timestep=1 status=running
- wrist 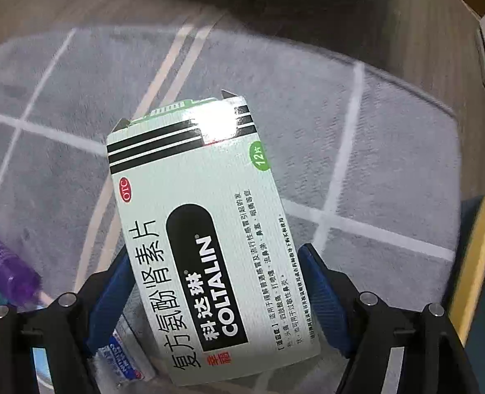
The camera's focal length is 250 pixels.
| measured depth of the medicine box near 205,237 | 0.100 m |
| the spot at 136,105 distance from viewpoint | 0.139 m |
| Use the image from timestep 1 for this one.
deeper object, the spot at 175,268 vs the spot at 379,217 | The spot at 379,217 |
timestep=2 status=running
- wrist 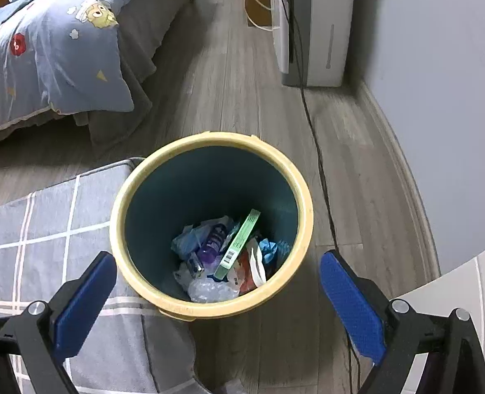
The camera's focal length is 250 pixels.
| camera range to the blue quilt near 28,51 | 0.434 m |
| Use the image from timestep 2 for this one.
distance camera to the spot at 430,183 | 0.461 m |
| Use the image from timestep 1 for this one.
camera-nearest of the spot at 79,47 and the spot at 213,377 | The spot at 213,377 |
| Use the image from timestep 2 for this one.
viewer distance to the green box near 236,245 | 0.422 m |
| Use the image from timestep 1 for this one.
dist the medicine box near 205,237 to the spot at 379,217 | 0.097 m |
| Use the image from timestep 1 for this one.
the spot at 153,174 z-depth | 0.103 m |
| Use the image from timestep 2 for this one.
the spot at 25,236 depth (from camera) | 0.337 m |
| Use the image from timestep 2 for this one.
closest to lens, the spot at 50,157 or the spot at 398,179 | The spot at 398,179 |
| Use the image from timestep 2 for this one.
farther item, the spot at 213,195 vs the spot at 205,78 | The spot at 205,78 |
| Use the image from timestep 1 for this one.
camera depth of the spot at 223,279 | 0.097 m |
